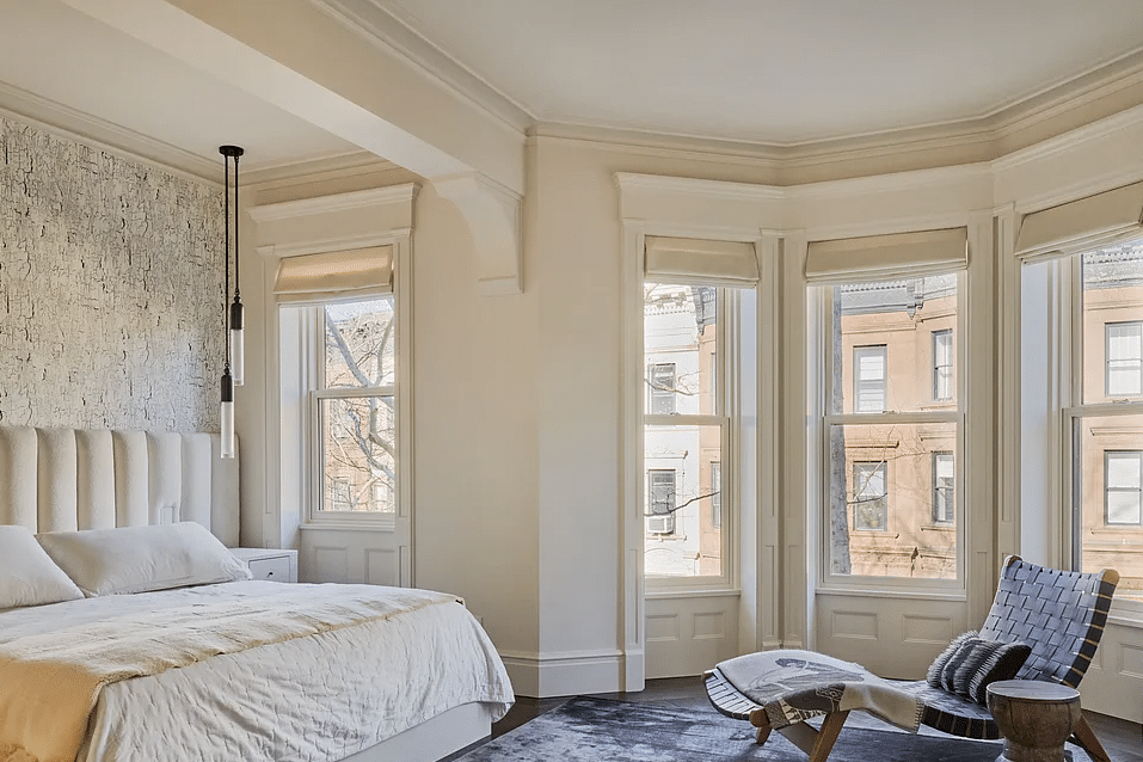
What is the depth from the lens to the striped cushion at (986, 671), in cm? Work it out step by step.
Opposite edges: (1018, 642), (978, 703)
True span parallel to the image plane: about 28.0 cm
Apparent span = sqrt((1018 - 978)^2 + (703 - 642)^2) = 73 px
Focal length: about 970 px
Depth = focal length * true span / apparent span = 970 * 28.0 / 73 = 372.1 cm
